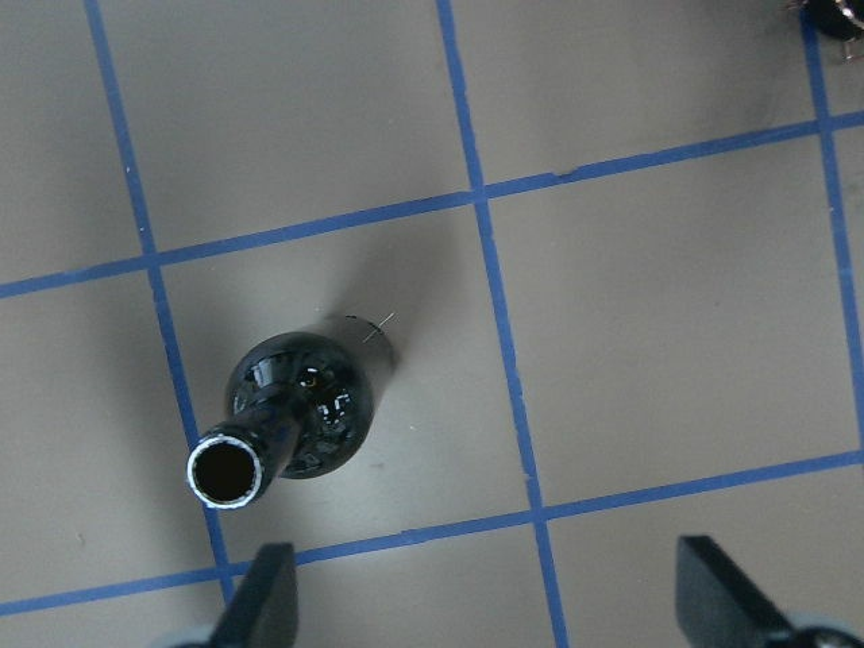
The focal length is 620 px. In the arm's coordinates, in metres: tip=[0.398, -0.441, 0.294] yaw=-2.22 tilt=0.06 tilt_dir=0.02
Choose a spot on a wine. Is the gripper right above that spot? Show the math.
Wine: at (292, 419)
Where the gripper would land: (469, 386)
Gap right in the picture ~ -0.075 m
Gap up in the picture ~ 0.017 m (measured parallel to the ground, though from here the point appears below the landing spot)
Picture right, in the arm's axes = (cos(yaw), sin(yaw)) = (cos(-2.22), sin(-2.22)) = (-0.605, -0.797)
Picture up, in the arm's axes = (-sin(yaw), cos(yaw)) = (0.797, -0.605)
Move = gap right * picture right + gap up * picture up = -0.075 * (-0.605, -0.797) + 0.017 * (0.797, -0.605) = (0.059, 0.049) m
Goal = tip + move = (0.398, -0.441) + (0.059, 0.049) = (0.457, -0.392) m
Length of the move = sqrt(0.059**2 + 0.049**2) = 0.077 m
Lined up (within 0.02 m)? 0.077 >= 0.02, so no
